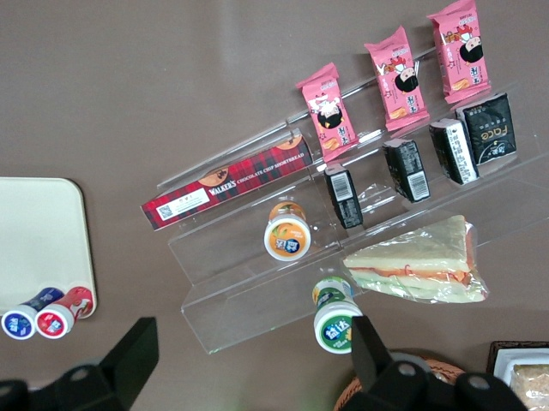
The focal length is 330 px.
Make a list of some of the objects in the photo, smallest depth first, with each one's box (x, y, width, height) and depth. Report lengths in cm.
1. wrapped sandwich: [343, 215, 144, 88]; 32.0 cm
2. small black box: [429, 119, 50, 65]; 38.1 cm
3. small black box: [383, 139, 47, 63]; 38.4 cm
4. black snack pouch: [455, 93, 61, 71]; 39.3 cm
5. small black box: [324, 164, 39, 65]; 39.7 cm
6. pink snack packet: [427, 0, 64, 104]; 42.2 cm
7. red plaid cookie box: [141, 135, 171, 95]; 42.6 cm
8. pink snack packet: [365, 26, 64, 105]; 42.9 cm
9. pink snack packet: [296, 63, 62, 100]; 45.7 cm
10. white plastic tray: [494, 348, 55, 37]; 56.4 cm
11. white plastic tray: [0, 177, 97, 140]; 58.4 cm

